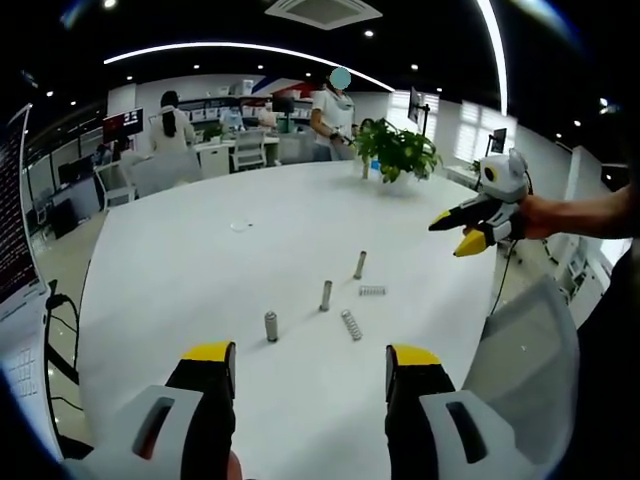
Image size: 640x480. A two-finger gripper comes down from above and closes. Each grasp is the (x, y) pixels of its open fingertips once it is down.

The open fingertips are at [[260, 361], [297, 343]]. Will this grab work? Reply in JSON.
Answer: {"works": false, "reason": "misses"}

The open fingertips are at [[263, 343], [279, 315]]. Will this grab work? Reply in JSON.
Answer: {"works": true}

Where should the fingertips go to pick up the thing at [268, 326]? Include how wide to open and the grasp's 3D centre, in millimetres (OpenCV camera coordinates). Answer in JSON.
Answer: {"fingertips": [[254, 335], [289, 321]], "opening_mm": 52, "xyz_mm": [-57, 105, 262]}

